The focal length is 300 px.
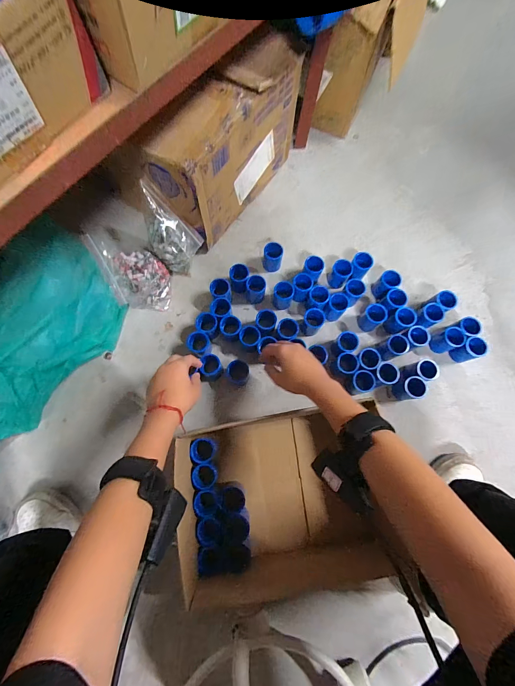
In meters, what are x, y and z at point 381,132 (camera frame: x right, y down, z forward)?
(0.302, -0.514, 0.731)

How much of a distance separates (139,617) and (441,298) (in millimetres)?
740

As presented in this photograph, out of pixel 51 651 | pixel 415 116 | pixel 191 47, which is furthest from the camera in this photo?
pixel 415 116

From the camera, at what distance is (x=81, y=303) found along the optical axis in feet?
1.783

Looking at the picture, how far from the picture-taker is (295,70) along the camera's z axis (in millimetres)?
499

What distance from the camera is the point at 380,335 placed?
23.74 inches

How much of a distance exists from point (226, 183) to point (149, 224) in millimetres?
160

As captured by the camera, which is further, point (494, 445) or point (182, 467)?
point (494, 445)

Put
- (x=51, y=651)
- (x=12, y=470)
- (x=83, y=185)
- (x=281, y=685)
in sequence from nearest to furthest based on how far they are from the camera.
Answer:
(x=51, y=651), (x=281, y=685), (x=12, y=470), (x=83, y=185)

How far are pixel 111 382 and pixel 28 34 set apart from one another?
48.3cm

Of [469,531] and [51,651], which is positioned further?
[469,531]

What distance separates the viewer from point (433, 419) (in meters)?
0.568

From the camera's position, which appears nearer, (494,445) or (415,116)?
(494,445)

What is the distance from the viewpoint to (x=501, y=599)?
7.21 inches

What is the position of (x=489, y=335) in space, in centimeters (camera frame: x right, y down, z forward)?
(47.7, -1.5, 61.6)

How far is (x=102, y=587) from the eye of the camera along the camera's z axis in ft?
0.678

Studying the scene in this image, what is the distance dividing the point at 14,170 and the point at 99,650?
0.398 m

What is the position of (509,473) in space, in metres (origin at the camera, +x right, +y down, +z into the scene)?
(0.453, 0.235, 0.540)

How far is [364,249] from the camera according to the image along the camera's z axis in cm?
64.7

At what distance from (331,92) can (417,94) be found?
1.132 feet

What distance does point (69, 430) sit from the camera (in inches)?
21.88

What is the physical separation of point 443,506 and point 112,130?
0.469 meters

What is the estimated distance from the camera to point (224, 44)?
364 mm
